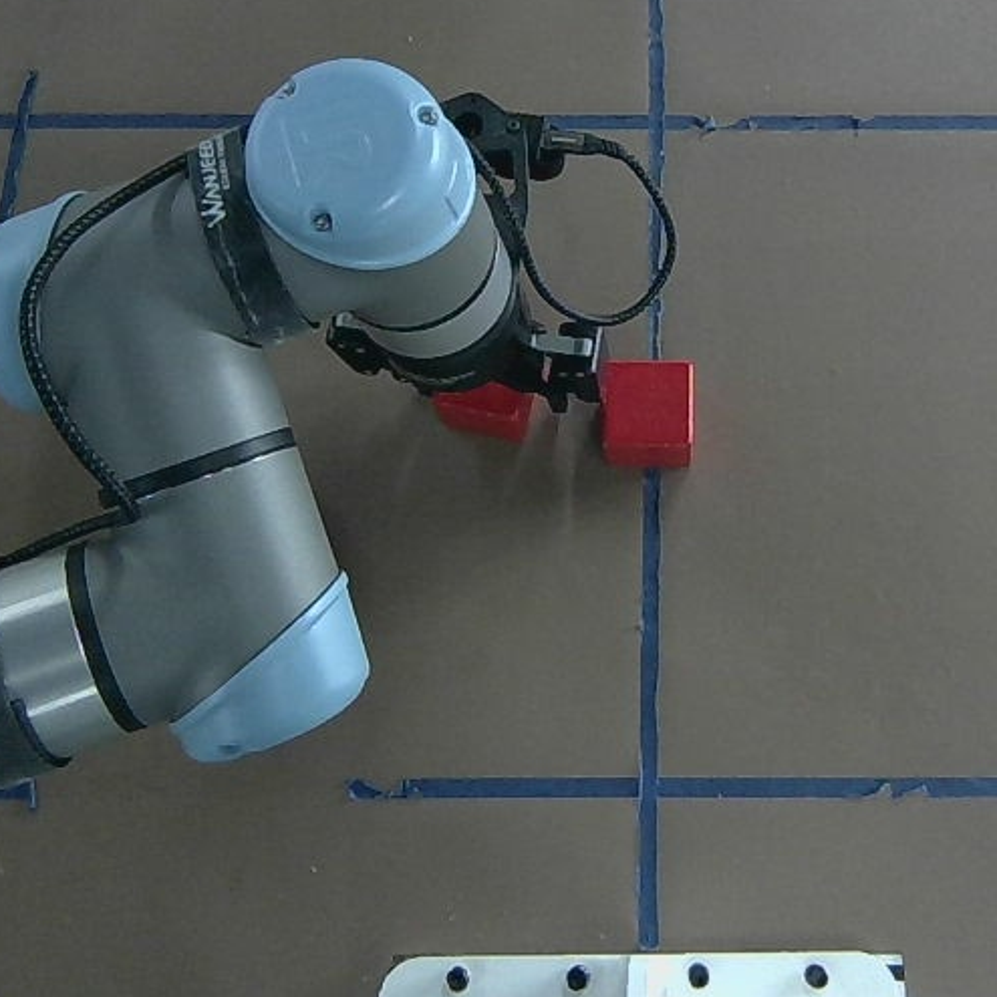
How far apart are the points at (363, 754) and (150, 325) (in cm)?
34.4
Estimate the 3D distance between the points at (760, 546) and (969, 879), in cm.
20.5
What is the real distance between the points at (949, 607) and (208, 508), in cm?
43.5
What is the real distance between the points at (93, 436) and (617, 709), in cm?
35.3
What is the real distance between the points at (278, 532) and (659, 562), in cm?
30.6
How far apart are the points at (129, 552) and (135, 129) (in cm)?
44.6
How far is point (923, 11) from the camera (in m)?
0.930
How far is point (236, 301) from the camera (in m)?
0.527
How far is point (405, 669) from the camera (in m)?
0.779
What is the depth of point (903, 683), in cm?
77.7
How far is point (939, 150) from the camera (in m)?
0.893
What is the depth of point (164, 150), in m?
0.890
